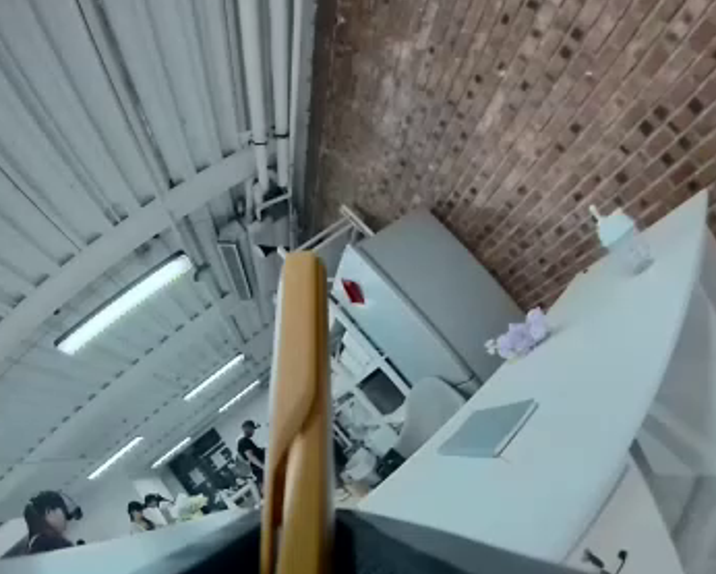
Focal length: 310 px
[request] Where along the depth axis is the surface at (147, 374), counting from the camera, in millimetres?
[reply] 3481
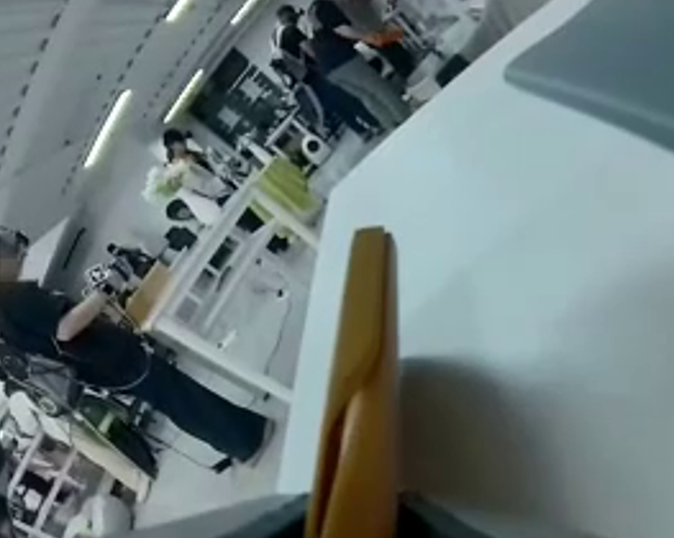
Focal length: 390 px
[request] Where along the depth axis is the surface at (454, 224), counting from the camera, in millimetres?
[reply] 232
